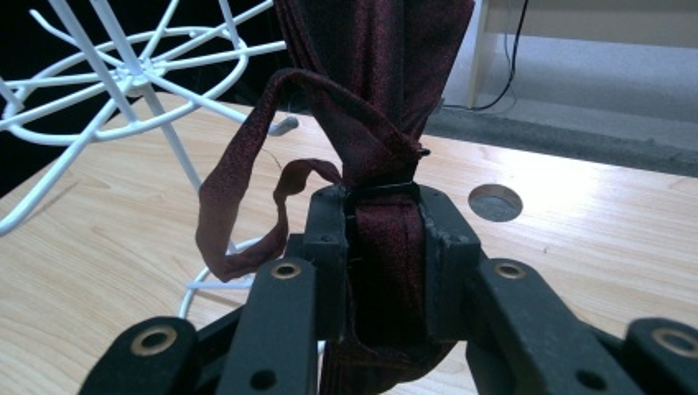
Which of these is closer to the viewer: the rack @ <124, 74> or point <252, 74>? The rack @ <124, 74>
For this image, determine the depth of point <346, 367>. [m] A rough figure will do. 0.09 m
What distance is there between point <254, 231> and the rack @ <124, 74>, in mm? 215 mm
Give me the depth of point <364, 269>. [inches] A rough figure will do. 4 in
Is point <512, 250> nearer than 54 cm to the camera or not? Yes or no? Yes
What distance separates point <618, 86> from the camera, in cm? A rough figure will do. 155 cm
